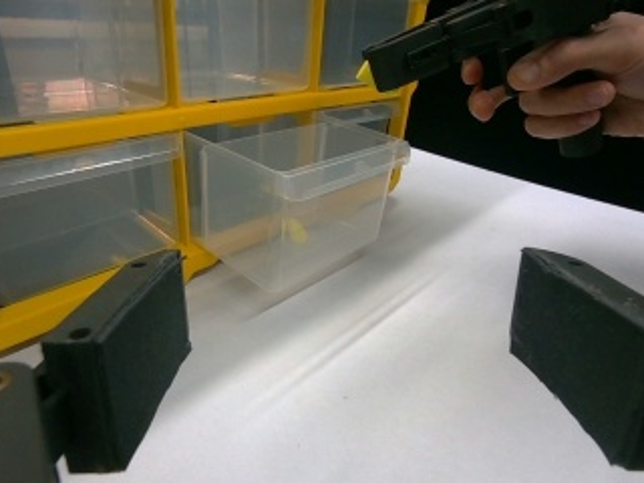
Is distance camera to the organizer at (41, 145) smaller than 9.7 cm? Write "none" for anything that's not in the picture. No.
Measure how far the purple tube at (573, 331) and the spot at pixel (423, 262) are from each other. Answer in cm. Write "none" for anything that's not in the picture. none
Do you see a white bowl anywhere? No.
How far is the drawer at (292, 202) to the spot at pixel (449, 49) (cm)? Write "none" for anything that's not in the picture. 11.6 cm.
